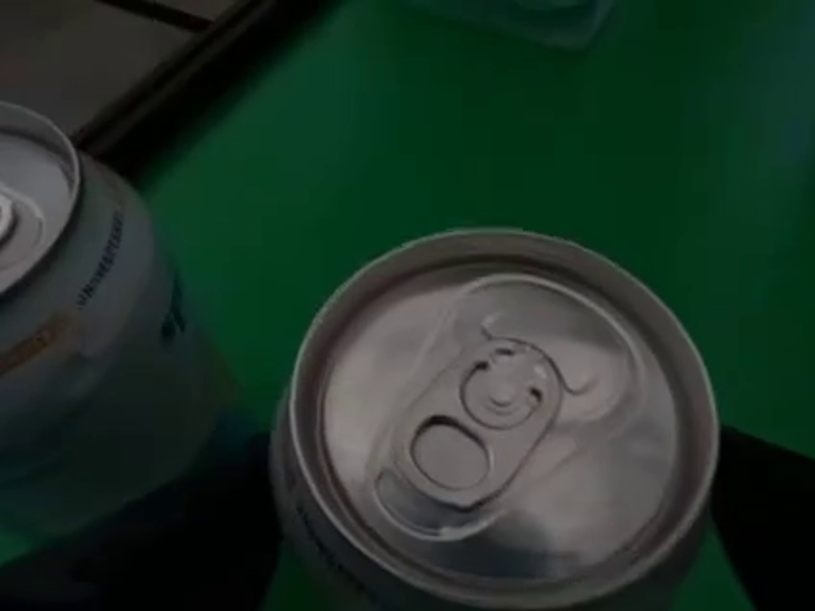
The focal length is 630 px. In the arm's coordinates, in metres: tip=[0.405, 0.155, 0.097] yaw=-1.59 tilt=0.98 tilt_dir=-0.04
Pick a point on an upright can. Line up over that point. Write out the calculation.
Upright can: pixel (500, 415)
Where the gripper would land: (493, 461)
Gap right in the image ≈ -0.002 m
Gap up in the image ≈ -0.006 m, ignoring height (the point only appears above the landing spot because of the viewpoint)
Image right, in the arm's axes = (cos(yaw), sin(yaw)) = (cos(-1.59), sin(-1.59)) = (-0.019, -1.000)
Image up, in the arm's axes = (-sin(yaw), cos(yaw)) = (1.000, -0.019)
Move = gap right × image right + gap up × image up = -0.002 × (-0.019, -1.000) + (-0.006) × (1.000, -0.019) = (-0.006, 0.002) m
Target = tip + move = (0.405, 0.155) + (-0.006, 0.002) = (0.399, 0.157) m
Length of the move = √((-0.006)² + 0.002²) = 0.006 m
Lined up before moving (within 0.02 m)? 0.006 < 0.02, so yes
